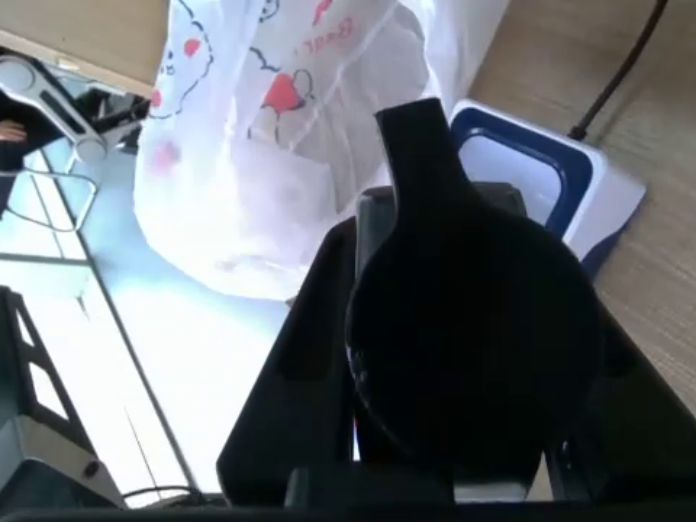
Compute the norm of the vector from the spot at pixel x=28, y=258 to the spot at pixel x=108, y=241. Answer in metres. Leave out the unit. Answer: 0.41
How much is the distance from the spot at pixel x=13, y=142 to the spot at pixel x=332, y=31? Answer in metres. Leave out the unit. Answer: 2.42
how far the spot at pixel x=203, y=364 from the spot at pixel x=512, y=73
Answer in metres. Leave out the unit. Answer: 1.67
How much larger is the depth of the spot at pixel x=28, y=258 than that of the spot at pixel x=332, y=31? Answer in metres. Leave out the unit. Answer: 2.13
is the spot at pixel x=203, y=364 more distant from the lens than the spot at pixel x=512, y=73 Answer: yes
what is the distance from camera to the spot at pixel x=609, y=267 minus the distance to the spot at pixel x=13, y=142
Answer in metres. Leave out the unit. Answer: -2.03
